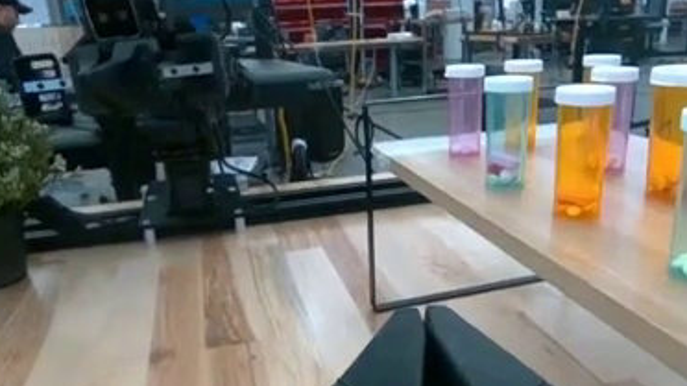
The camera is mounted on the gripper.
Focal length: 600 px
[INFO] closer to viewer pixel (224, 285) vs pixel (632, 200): Pixel (632, 200)
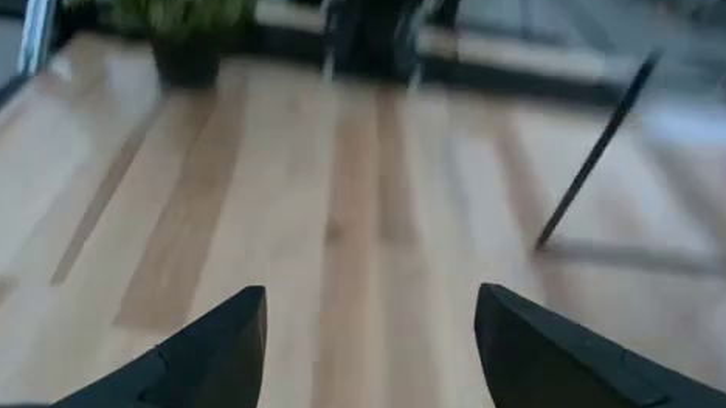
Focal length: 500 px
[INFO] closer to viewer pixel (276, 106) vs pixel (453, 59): Pixel (276, 106)
